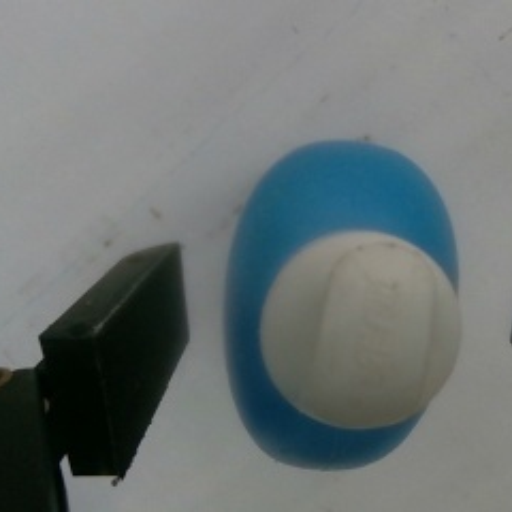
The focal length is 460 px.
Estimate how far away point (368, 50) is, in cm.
25.0
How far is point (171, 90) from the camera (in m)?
0.249
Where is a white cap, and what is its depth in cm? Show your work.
Location: (359, 314)
Edges: (261, 330), (459, 330)
Size in the image = 459 − 261 = 198 px
Actual size ≈ 3.1 cm
Depth = focal length × actual size / size in the image = 460 × 3.1 / 198 = 7.2 cm
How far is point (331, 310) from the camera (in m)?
0.067
